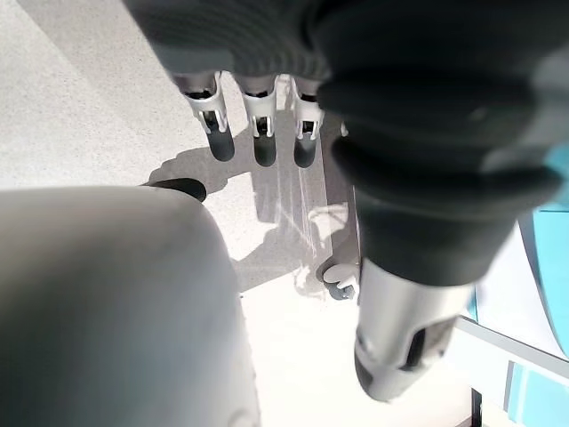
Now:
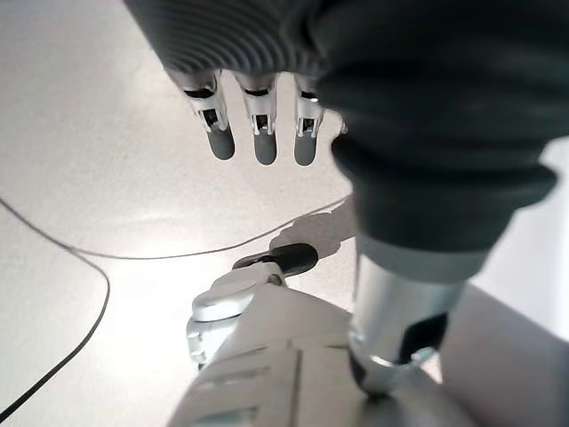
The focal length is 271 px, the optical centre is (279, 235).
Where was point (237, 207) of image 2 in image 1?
[103, 137]
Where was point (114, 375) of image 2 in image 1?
out of view
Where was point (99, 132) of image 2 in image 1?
out of view
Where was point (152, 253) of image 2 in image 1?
out of view
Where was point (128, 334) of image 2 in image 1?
out of view
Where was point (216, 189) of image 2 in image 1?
[71, 115]
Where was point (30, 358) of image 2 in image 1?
out of view
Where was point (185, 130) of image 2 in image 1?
[16, 36]
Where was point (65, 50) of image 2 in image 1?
out of view
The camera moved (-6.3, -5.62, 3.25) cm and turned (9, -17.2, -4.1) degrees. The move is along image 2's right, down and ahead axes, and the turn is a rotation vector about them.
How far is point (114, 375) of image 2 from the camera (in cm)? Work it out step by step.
In image 1: out of view, so can't triangulate
Depth: about 61.3 cm
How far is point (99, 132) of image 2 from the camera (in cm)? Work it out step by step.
In image 1: out of view, so can't triangulate
Depth: about 63.4 cm
